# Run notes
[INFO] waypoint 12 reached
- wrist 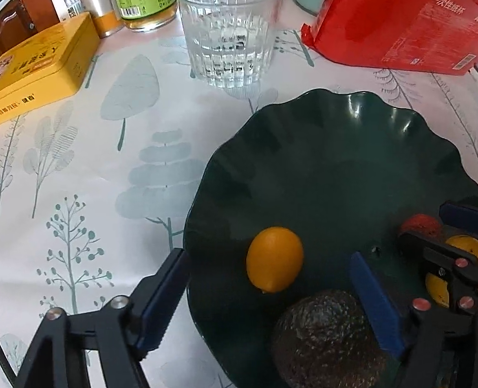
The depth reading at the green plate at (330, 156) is 17.3 cm.
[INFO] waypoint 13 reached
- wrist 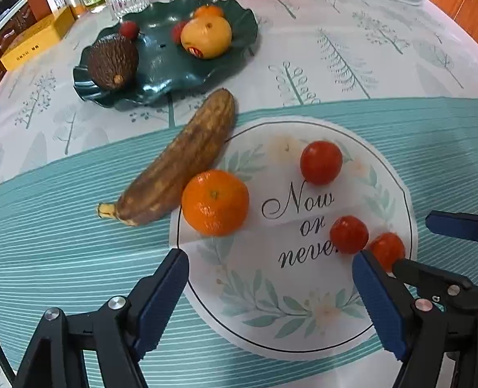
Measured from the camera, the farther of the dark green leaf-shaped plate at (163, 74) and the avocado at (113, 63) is the dark green leaf-shaped plate.
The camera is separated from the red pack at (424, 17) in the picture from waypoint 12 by 13.3 cm.
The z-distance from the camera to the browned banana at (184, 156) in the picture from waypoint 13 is 17.5 cm.
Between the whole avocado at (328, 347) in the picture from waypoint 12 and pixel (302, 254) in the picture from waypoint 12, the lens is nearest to the whole avocado at (328, 347) in the picture from waypoint 12.
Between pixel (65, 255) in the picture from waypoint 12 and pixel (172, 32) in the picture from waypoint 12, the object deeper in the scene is pixel (172, 32) in the picture from waypoint 12.
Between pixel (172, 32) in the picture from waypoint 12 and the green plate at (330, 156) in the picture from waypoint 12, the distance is 22.7 cm.
